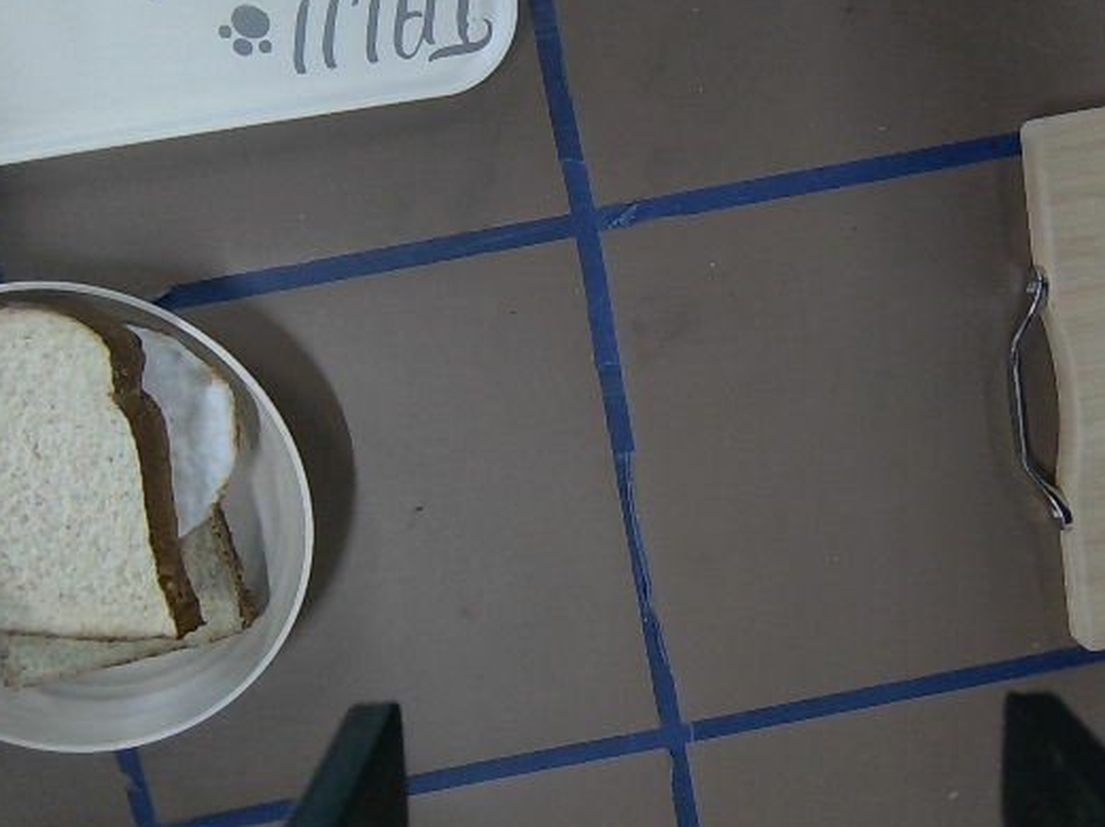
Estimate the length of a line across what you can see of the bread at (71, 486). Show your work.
Actual span ~ 13.5 cm
Endpoints: (71, 306), (71, 637)
Span in pixels = 637 - 306 = 331 px
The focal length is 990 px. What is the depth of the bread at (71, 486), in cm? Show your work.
Depth = focal length * actual span / span in pixels = 990 * 13.5 / 331 = 40.4 cm
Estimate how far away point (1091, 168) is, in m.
0.41
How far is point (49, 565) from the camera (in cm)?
39.1
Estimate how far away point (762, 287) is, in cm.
42.4
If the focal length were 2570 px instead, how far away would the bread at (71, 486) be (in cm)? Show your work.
Depth = focal length * actual span / span in pixels = 2570 * 13.5 / 331 = 104.8 cm
